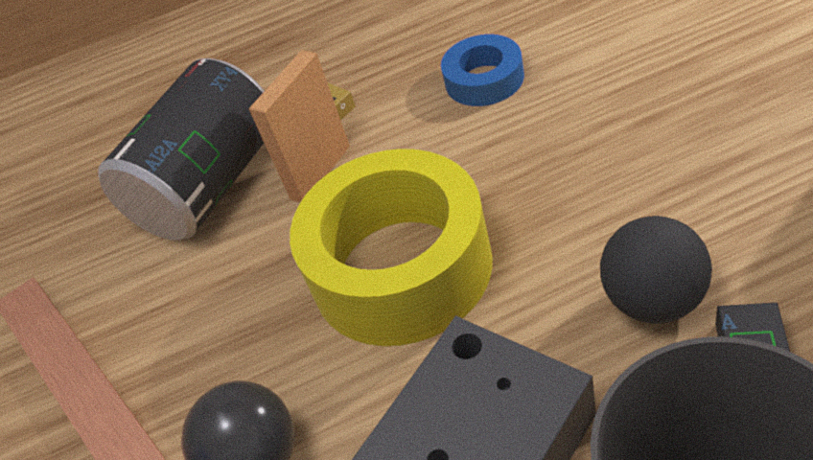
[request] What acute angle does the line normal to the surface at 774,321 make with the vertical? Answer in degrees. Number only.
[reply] 0
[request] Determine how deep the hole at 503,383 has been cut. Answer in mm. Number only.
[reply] 10
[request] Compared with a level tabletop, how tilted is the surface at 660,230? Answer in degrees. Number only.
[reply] 9
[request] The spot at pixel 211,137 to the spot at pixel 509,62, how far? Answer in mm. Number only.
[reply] 213
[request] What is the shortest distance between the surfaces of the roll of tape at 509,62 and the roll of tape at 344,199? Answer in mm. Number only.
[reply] 94
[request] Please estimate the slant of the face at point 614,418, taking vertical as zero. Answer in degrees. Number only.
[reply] 3
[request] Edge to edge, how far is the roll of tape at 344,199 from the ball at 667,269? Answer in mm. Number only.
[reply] 66
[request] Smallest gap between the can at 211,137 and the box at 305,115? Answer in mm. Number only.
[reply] 31
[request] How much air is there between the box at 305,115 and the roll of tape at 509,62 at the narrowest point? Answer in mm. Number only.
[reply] 82
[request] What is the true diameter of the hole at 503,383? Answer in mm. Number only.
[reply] 7
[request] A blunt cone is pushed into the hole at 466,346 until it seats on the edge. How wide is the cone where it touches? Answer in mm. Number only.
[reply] 16
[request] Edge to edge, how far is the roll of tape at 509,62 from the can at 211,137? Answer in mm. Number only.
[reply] 123
